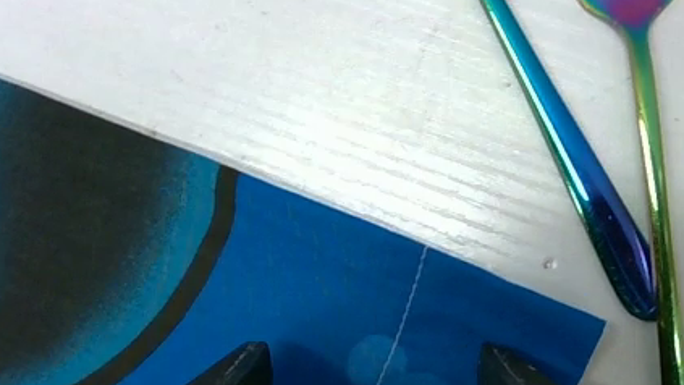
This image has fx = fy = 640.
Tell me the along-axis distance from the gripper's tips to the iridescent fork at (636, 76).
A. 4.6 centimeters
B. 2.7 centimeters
A.
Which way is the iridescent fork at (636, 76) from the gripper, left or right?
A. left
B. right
B.
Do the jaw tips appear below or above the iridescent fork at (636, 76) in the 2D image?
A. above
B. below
B.
